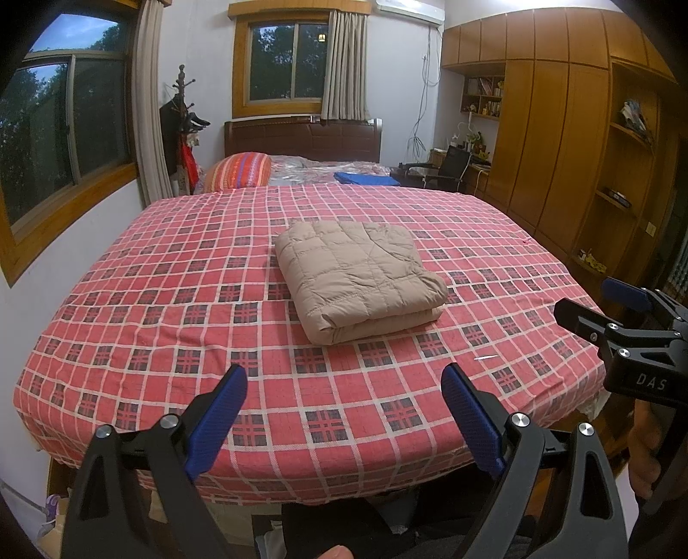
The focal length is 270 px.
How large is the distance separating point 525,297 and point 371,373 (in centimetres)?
39.9

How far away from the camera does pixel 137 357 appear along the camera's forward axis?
0.31 m

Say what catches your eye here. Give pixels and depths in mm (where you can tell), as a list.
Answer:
- dark headboard [301,138]: 2695 mm
- blue folded cloth [366,179]
- red checked sheet [172,310]: 395 mm
- beige quilted garment [359,280]: 381 mm
- striped pillow [239,172]: 1545 mm

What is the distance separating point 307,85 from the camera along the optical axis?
2.40 metres

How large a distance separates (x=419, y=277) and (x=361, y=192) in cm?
64.4

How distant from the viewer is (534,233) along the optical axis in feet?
5.16

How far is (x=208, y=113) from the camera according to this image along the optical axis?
2349 mm

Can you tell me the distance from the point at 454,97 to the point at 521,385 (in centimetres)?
369.8

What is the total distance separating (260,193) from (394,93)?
2.75 m

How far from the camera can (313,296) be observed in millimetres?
351

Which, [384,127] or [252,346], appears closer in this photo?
[252,346]

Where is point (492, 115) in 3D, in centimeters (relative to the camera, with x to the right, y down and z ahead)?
(173.1, -205.7, 218.6)

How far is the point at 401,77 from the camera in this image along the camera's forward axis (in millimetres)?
2354

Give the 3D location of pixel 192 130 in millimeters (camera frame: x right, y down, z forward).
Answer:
(-1526, -1642, 1978)

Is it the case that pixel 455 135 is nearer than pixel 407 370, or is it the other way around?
pixel 407 370

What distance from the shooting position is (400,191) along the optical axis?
0.99 metres

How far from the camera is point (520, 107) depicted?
4.472 feet

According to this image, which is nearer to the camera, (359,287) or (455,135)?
(359,287)
